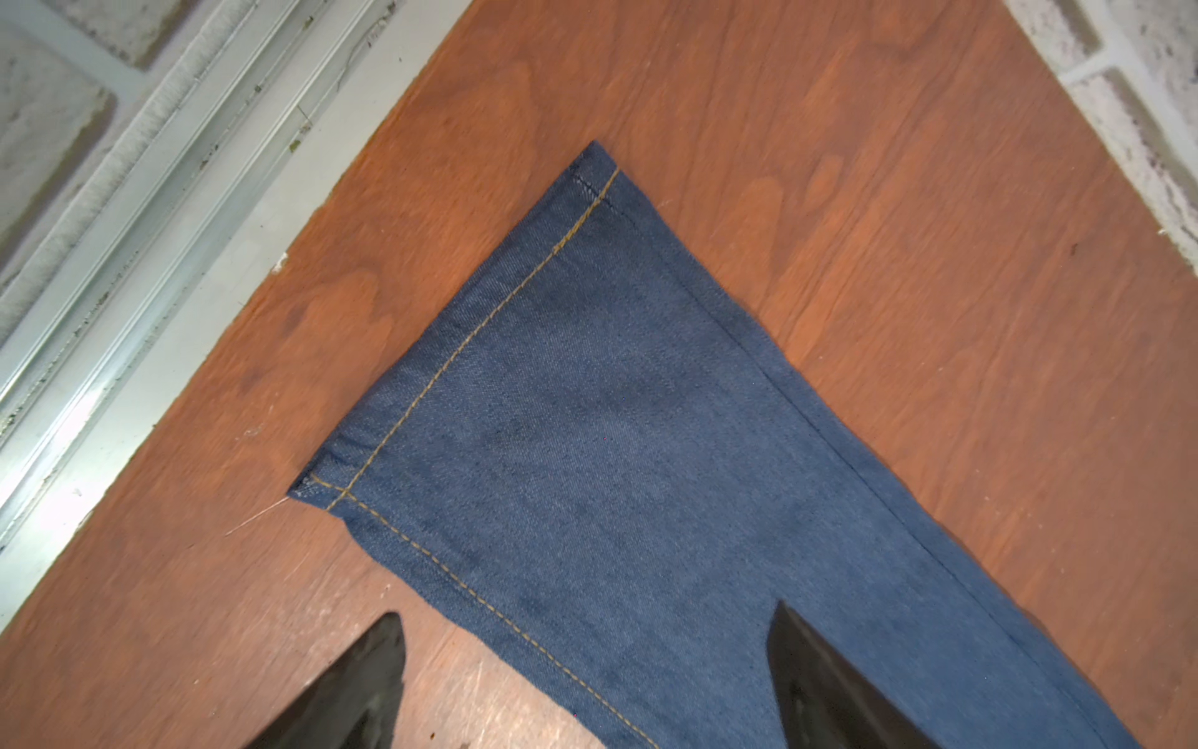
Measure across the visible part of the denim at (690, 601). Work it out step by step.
Actual span: about 17.2 cm
Opposite edges: (570, 712), (863, 444)
Span in pixels = sqrt((863 - 570)^2 + (712 - 444)^2) = 397 px
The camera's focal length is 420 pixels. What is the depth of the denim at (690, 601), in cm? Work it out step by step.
Depth = focal length * actual span / span in pixels = 420 * 17.2 / 397 = 18.2 cm
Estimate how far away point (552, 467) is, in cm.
16.9
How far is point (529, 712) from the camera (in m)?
0.175
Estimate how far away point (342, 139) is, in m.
0.159
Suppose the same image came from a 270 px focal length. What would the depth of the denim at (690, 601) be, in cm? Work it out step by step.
Depth = focal length * actual span / span in pixels = 270 * 17.2 / 397 = 11.7 cm
